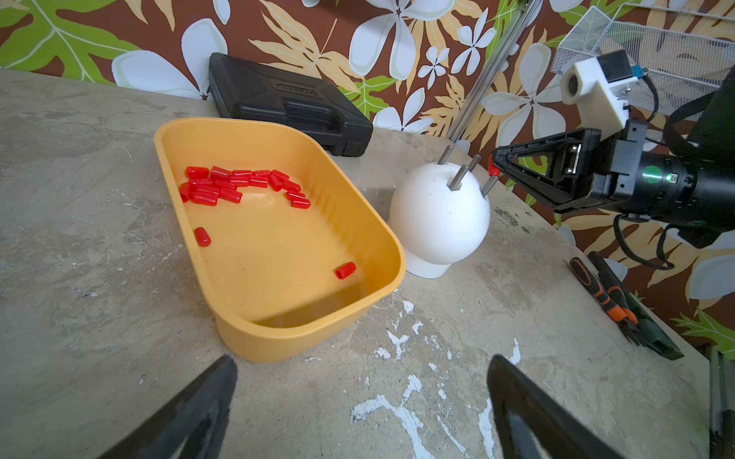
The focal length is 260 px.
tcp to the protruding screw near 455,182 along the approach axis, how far Around 19.8 cm.
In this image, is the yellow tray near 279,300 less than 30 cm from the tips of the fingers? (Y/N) Y.
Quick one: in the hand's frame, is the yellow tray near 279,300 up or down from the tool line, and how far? Down by 7.1 cm.
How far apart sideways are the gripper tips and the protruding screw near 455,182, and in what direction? Right by 9.5 cm.
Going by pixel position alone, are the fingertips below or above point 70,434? Above.
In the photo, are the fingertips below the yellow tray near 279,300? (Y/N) Y.
